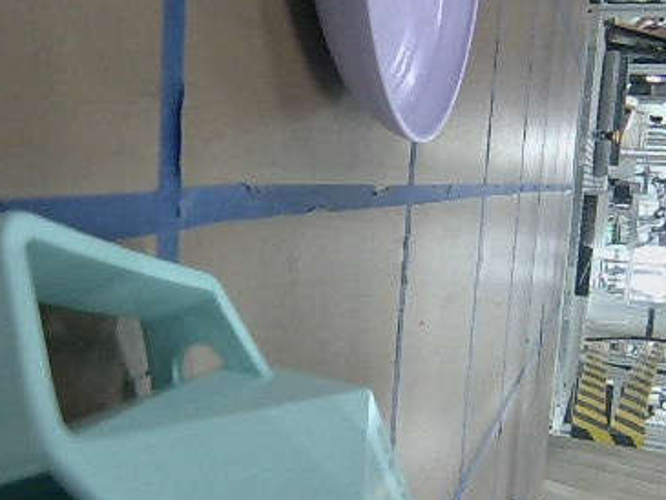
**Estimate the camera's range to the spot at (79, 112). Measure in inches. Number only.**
6.4

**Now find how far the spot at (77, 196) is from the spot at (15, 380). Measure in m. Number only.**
0.068

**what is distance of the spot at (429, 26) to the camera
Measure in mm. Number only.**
381

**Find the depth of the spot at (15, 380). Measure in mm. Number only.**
102

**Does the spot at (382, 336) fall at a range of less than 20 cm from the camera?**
No

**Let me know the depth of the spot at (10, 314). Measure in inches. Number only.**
4.3

